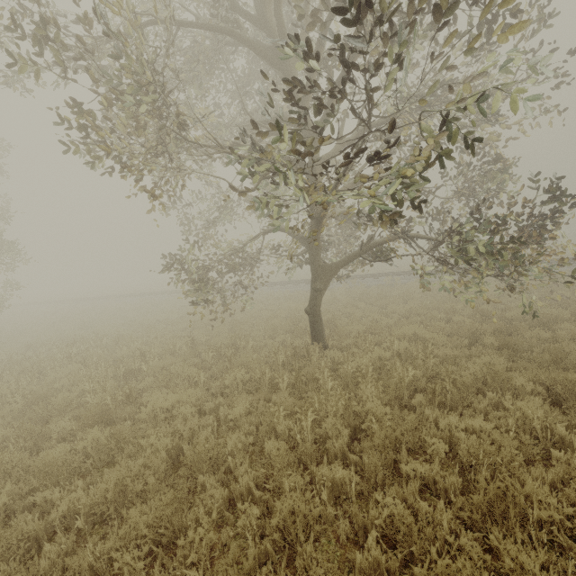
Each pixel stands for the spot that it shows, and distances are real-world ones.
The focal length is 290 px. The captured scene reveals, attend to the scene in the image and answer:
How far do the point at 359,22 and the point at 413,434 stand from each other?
5.65 meters

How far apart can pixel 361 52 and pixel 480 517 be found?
5196 millimetres

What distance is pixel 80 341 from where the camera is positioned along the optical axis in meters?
12.5

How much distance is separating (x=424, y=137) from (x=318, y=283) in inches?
217

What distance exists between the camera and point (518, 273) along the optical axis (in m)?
6.12

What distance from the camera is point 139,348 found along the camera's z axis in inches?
402

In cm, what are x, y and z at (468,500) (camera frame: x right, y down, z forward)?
(215, 253, 342)

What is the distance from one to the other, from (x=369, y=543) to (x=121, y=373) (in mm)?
8148

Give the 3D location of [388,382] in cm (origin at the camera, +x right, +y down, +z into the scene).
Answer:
(215, 201, 617)

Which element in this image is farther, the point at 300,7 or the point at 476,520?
the point at 300,7

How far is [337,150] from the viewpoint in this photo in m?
8.37

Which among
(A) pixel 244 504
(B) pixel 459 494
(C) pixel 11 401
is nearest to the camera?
(B) pixel 459 494

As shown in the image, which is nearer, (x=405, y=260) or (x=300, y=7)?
(x=300, y=7)

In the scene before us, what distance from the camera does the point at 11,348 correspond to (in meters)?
13.2

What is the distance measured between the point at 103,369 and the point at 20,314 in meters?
28.1

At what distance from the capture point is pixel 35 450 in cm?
559

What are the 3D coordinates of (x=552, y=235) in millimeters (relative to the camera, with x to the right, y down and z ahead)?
(6320, -1260, 6891)

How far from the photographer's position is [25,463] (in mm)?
4812

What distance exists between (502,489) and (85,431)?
6834 millimetres

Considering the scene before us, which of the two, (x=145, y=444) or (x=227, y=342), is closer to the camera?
(x=145, y=444)

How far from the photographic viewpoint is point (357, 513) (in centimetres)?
336

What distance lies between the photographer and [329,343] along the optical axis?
29.5ft

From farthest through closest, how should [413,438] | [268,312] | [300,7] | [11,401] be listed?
[268,312] > [11,401] > [300,7] > [413,438]
